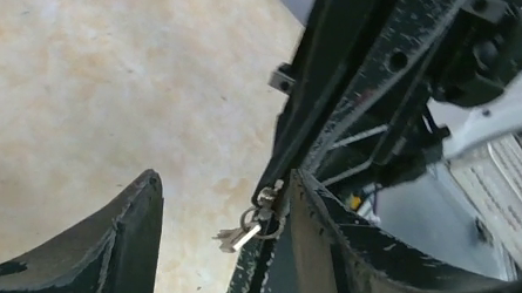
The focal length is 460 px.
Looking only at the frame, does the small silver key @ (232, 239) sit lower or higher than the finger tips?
Lower.

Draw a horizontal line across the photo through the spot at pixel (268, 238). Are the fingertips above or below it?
Above.

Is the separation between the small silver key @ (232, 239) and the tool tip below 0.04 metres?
No.

